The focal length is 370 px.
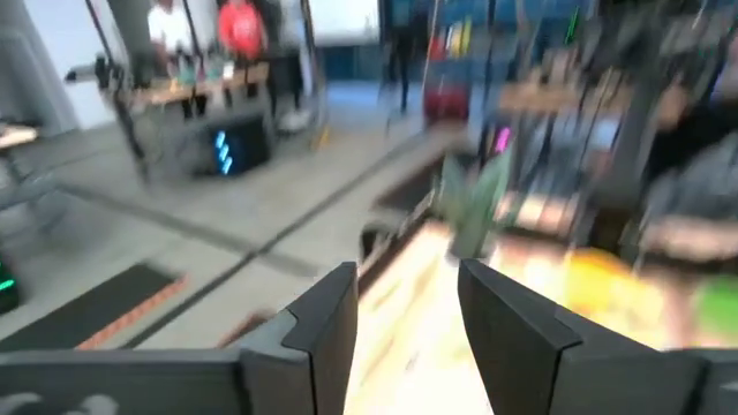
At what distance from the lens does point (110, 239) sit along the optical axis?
2668 millimetres

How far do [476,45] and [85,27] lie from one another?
13.583 ft

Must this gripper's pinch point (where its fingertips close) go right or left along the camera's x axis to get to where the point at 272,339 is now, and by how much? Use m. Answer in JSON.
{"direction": "left", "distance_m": 0.027}

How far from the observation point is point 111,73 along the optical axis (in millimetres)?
2930

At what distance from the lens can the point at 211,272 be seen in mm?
2210

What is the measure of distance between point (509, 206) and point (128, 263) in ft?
7.988

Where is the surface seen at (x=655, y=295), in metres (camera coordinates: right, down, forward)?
(0.464, 0.138, 0.604)

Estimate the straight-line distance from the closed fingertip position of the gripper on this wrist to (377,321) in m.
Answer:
0.529

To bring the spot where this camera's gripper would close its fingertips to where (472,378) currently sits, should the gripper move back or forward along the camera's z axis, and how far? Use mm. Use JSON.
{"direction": "forward", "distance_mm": 394}

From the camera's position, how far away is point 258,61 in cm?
356.9

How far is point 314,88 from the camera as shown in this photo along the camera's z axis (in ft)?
14.965

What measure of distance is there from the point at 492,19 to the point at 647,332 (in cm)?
354.4

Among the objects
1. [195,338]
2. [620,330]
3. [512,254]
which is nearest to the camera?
[620,330]

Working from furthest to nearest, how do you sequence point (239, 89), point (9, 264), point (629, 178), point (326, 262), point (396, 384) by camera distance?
point (239, 89)
point (9, 264)
point (326, 262)
point (629, 178)
point (396, 384)

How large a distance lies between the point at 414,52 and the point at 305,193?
2.058 m

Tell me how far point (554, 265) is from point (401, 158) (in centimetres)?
293.4

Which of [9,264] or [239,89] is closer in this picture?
[9,264]

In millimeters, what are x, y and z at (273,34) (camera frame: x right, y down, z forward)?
(-1062, -1916, 4002)

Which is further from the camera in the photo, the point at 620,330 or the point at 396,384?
the point at 620,330

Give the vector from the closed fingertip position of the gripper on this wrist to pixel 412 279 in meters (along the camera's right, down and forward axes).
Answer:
(0.064, 0.108, 0.587)

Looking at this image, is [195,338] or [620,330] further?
[195,338]

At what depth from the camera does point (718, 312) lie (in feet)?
1.827

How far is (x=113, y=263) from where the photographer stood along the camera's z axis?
2378 millimetres

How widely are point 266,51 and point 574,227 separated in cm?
385.7

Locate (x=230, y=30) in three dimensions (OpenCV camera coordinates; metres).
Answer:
(-1.272, -1.620, 3.313)

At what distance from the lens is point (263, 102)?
3696 mm

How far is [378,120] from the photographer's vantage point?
467.3 cm
